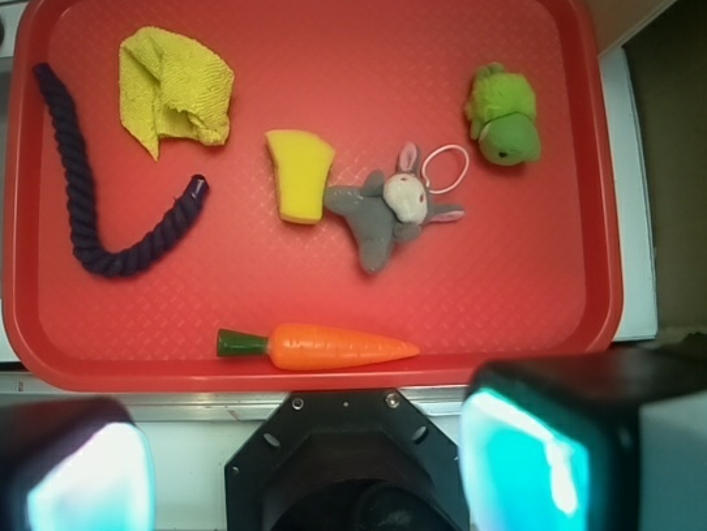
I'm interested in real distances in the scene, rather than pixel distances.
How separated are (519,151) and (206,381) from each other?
0.797ft

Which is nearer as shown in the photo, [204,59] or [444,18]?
[204,59]

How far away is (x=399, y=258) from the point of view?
0.956 ft

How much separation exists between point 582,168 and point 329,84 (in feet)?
0.607

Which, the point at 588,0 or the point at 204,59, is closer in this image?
the point at 204,59

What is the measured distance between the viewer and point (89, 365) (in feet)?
0.843

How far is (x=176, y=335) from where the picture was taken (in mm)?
271

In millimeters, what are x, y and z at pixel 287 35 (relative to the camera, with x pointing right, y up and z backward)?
(-45, 161, -297)

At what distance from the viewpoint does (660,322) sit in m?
0.315

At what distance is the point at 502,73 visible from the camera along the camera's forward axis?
28.7 centimetres

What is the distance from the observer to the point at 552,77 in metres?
0.315

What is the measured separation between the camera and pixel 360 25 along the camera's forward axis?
0.996ft

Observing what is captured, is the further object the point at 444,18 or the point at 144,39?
the point at 444,18

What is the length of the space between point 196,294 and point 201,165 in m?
0.087

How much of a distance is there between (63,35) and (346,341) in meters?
0.293

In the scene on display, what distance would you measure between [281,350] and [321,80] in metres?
0.185

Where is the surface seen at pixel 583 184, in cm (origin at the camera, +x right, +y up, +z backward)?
(16.0, 5.6, -30.6)

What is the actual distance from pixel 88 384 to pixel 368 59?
28.6 cm

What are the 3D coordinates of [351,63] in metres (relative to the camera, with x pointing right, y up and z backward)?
(-0.001, 0.141, -0.300)

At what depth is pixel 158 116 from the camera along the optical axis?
10.51 inches

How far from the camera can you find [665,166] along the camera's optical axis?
31.0cm
